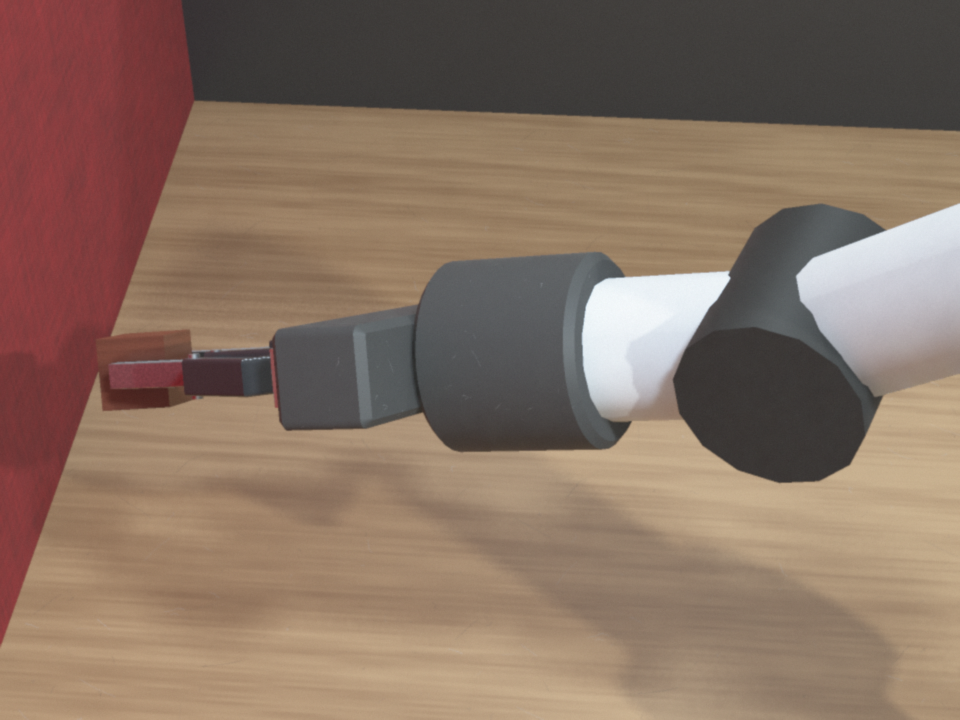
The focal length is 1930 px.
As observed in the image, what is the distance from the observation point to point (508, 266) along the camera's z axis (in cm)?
68.7

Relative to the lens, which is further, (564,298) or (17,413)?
(17,413)

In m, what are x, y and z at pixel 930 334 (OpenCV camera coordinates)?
(0.137, -0.008, 0.586)

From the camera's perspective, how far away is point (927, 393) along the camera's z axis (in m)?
0.993

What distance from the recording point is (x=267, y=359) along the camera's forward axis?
69.6 centimetres

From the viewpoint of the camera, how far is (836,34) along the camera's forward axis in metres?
1.131

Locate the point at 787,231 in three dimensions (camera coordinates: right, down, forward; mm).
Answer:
(105, -44, 657)

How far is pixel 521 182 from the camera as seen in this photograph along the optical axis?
1.134 m

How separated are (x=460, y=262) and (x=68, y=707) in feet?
0.964

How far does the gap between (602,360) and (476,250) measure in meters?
0.430

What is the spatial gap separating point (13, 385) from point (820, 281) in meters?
0.410

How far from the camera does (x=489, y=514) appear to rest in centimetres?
93.2

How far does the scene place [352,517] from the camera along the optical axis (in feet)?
3.057

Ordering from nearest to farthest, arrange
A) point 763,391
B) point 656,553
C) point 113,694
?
point 763,391 → point 113,694 → point 656,553

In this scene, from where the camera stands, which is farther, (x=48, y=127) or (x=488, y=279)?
(x=48, y=127)

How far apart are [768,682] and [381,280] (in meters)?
0.338

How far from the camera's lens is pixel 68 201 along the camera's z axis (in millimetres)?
945
